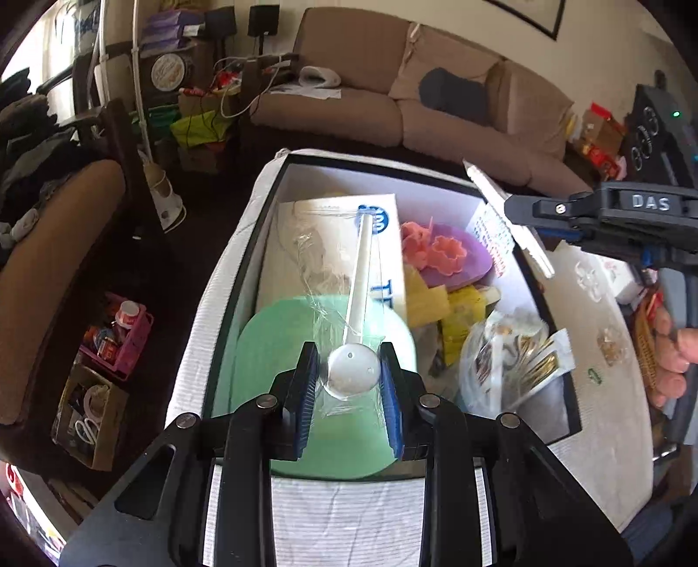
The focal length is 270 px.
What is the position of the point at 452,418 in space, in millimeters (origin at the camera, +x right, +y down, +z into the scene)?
(31, 41, 68)

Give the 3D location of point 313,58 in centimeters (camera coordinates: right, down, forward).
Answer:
(-17.1, -117.2, 104.4)

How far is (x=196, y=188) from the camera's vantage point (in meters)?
1.078

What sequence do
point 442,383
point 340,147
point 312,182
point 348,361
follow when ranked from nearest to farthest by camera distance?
point 348,361
point 442,383
point 312,182
point 340,147

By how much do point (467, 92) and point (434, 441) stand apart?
60.85 inches

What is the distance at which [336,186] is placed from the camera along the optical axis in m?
0.343

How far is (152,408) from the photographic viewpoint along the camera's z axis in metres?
0.502

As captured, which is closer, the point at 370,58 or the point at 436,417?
the point at 436,417

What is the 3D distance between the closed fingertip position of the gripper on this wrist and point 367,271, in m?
0.054

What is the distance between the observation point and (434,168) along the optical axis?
3.321 feet

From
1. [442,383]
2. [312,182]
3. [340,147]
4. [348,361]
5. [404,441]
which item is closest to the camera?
[404,441]

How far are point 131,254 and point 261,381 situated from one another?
838 millimetres

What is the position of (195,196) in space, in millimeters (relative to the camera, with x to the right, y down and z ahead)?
(-686, -384, 1040)

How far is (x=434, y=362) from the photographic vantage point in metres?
0.280

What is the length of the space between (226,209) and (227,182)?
0.222 metres

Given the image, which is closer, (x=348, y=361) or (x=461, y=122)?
(x=348, y=361)

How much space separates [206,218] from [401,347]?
1.036m

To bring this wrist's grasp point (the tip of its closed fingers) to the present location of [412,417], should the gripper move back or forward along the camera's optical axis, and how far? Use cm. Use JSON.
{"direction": "back", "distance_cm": 5.6}

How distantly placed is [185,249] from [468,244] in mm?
917

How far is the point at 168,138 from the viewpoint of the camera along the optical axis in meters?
1.001

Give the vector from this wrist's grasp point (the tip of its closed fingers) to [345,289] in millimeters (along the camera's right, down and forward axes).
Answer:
(-1, -28, 99)

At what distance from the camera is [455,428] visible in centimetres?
6.4

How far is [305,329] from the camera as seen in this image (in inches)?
8.00

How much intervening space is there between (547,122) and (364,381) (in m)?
1.927

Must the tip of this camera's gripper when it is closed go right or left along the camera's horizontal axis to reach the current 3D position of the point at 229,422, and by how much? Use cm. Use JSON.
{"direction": "left", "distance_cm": 3.6}

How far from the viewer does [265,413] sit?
0.072 m

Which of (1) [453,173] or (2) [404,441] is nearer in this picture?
(2) [404,441]
